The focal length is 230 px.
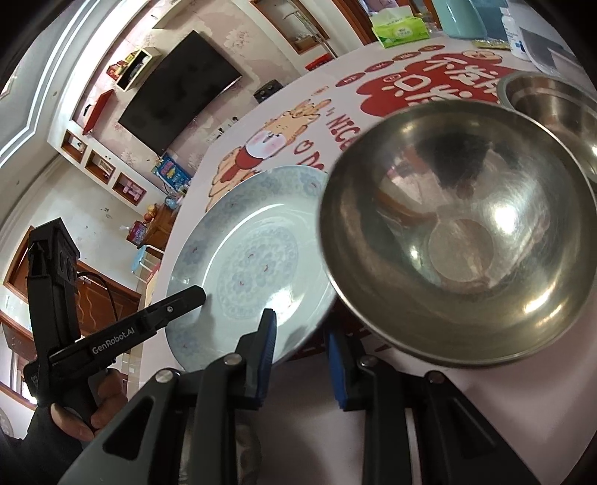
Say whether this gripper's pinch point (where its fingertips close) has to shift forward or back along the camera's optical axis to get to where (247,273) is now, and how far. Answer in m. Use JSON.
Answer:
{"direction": "forward", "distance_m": 0.049}

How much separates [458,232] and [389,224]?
0.03 m

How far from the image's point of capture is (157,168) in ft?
6.06

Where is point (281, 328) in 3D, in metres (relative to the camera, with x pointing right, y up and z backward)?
(-0.011, -0.043, -0.134)

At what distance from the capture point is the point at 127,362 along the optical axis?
210.5cm

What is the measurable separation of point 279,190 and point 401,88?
0.773ft

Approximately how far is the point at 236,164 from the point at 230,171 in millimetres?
20

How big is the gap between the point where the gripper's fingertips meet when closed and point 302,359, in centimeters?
3.1

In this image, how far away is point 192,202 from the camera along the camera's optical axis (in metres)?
0.45

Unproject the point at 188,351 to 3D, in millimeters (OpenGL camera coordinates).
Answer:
(-83, -71, -147)

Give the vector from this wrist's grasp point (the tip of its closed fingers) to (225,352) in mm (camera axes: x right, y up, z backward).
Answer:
(-54, -31, -17)

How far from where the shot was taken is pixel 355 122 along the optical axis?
0.776 ft

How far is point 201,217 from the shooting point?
36.5cm

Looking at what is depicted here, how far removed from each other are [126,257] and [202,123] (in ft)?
7.88

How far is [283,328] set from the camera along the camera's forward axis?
13.3cm

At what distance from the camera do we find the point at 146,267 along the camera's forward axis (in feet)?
6.02

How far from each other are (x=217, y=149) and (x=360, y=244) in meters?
0.63

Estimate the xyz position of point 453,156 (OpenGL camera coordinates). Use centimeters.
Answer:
(7.4, 4.8, -8.3)

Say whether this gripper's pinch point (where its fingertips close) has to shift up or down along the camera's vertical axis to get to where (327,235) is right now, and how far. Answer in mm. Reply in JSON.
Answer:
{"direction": "up", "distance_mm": 45}

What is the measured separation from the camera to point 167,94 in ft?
4.30

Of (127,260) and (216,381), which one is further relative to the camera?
(127,260)

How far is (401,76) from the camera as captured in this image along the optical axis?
24.2 cm

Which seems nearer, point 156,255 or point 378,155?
point 378,155

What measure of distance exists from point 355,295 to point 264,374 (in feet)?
0.14

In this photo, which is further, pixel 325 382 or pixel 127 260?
pixel 127 260

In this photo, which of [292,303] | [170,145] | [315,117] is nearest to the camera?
[292,303]

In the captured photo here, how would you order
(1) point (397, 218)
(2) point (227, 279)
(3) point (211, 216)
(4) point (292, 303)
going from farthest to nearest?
1. (3) point (211, 216)
2. (2) point (227, 279)
3. (4) point (292, 303)
4. (1) point (397, 218)
